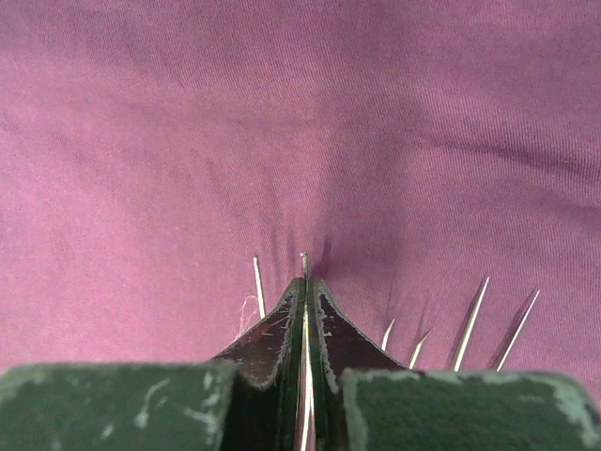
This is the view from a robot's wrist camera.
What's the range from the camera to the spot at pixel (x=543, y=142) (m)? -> It's roughly 0.118 m from the lens.
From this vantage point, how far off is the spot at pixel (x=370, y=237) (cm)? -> Around 14.3 cm.
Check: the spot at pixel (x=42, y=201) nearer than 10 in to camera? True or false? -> True
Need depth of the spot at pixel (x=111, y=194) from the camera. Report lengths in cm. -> I'd say 16.1 cm.
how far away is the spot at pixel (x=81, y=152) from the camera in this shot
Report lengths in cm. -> 15.8 cm from the camera.
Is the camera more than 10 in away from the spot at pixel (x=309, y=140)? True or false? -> False
